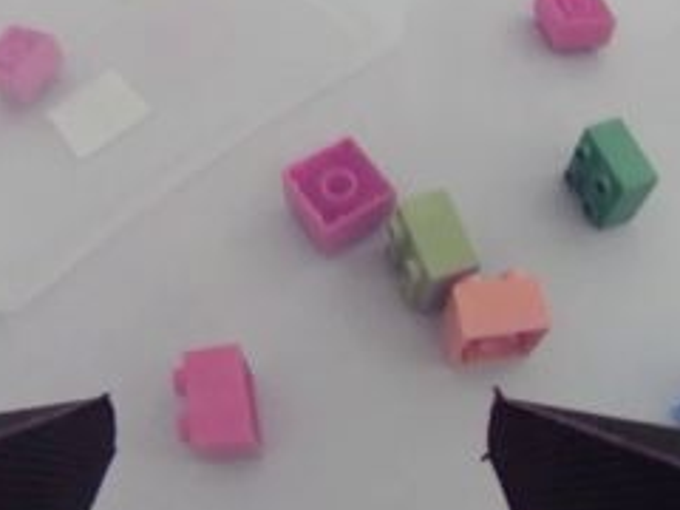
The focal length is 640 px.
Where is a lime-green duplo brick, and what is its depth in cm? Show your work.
Position in the image: (429, 242)
Edges: (408, 199), (446, 291)
Span in the image = sqrt((446 - 408)**2 + (291 - 199)**2) = 100 px
Actual span ~ 3.5 cm
Distance = focal length * actual span / span in the image = 640 * 3.5 / 100 = 22.4 cm
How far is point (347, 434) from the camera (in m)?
0.22
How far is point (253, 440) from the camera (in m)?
0.19
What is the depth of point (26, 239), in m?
0.22
